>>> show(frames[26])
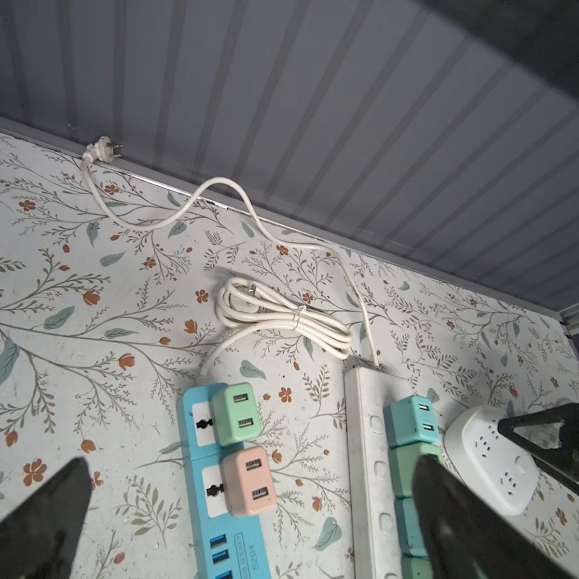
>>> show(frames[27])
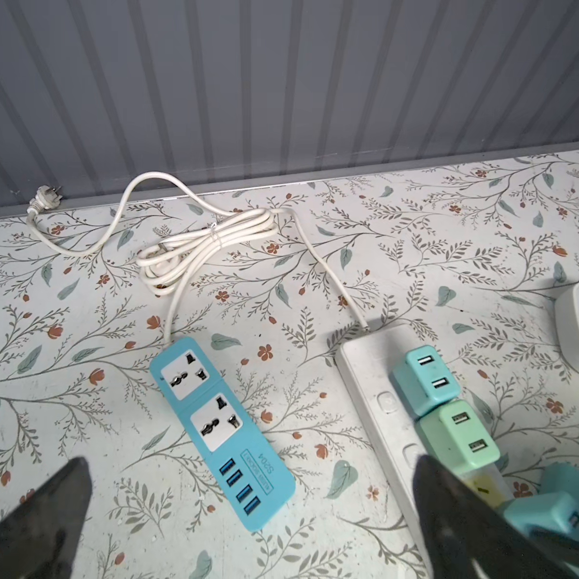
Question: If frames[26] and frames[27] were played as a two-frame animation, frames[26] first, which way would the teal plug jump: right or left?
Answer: right

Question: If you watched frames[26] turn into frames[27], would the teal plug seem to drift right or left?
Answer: right

